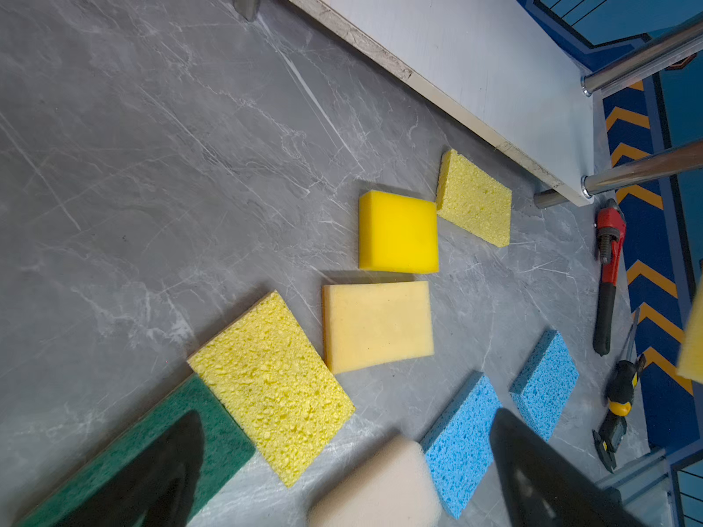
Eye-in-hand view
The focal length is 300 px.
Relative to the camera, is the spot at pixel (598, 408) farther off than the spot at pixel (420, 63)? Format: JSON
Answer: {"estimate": true}
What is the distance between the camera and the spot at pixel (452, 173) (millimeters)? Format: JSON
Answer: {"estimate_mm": 350}
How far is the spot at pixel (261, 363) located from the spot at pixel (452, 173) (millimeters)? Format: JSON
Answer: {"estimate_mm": 284}
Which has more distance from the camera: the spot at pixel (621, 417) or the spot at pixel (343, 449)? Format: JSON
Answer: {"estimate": "spot at pixel (621, 417)"}
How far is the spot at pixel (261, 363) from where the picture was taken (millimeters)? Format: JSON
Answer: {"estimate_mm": 221}
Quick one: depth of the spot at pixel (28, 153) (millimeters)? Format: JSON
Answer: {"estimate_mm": 184}
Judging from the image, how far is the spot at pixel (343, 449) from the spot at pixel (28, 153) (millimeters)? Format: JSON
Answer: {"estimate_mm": 305}
